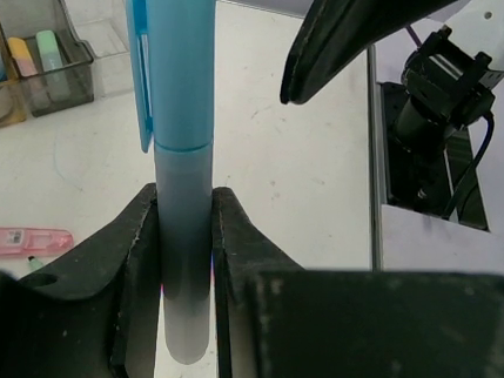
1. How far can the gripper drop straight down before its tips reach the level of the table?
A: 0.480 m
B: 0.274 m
B
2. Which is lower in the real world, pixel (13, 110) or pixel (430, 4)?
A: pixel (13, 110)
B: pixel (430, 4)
A
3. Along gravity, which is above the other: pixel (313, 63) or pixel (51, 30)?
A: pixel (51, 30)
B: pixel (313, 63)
B
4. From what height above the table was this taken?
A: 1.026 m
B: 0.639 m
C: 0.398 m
C
